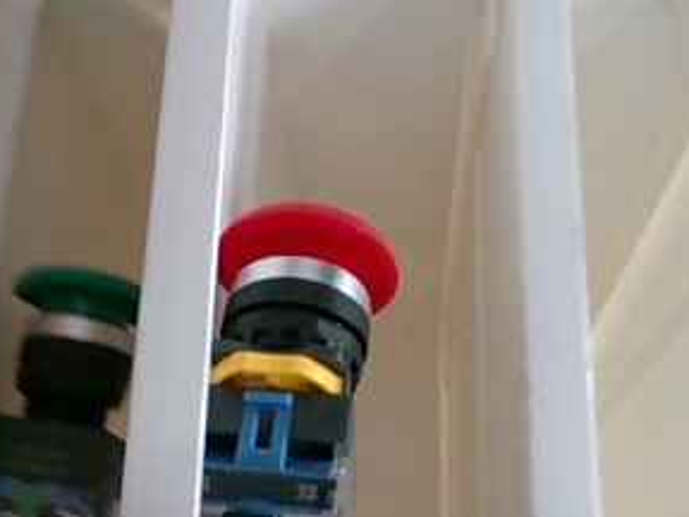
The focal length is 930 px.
1. Give me the depth of the spot at (537, 168).
a: 204 mm b: 97 mm c: 46 mm
a
2. How far are the spot at (348, 128) and the spot at (537, 168) from each other?
a: 28 mm b: 50 mm c: 90 mm d: 15 mm
c
3. What's the as-the-crow-flies distance from the spot at (108, 288) to the spot at (549, 329)?
a: 103 mm b: 159 mm
a
4. Work out whether the spot at (108, 288) or the spot at (685, 252) is the more distant one.
a: the spot at (108, 288) b: the spot at (685, 252)
b
5. Estimate how far the spot at (685, 252) lies from the spot at (96, 441) in the physical scene.
a: 119 mm b: 209 mm
b
